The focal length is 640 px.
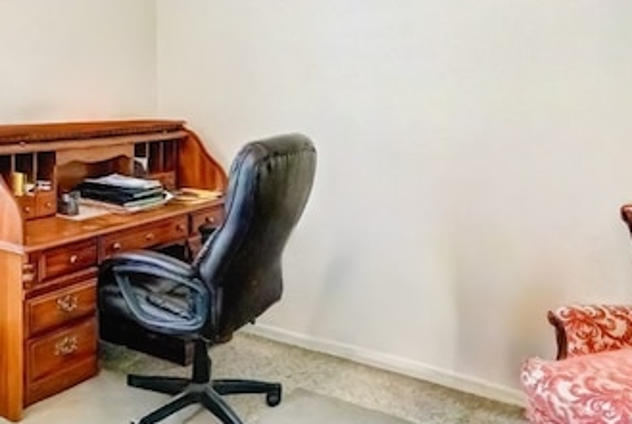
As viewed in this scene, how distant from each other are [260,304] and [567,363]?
959mm

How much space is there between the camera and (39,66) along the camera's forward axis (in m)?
2.81

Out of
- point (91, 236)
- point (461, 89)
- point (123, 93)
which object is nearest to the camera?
point (91, 236)

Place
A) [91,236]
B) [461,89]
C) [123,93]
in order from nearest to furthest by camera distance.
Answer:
[91,236], [461,89], [123,93]

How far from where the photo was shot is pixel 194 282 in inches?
83.6

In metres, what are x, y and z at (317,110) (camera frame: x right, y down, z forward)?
(0.00, -0.50, 3.15)

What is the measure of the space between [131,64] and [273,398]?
191 cm

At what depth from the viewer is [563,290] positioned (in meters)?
2.79

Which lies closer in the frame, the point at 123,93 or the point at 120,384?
the point at 120,384

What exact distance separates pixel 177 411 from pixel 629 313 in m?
1.56

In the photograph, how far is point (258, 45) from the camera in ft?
10.7

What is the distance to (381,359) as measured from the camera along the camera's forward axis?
316cm

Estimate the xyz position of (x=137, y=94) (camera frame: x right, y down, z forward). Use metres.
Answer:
(-1.00, -0.65, 3.46)

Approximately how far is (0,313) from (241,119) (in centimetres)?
160

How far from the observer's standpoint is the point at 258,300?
2.34 meters

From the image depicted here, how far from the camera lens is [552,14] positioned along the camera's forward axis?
263 centimetres

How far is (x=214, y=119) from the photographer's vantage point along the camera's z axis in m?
3.45

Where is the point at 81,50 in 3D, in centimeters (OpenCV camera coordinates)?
(-118, -81, 305)

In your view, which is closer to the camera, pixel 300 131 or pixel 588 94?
pixel 588 94

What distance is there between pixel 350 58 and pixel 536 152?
0.89 metres

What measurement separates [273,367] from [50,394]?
101 cm

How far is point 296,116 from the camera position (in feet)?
10.5
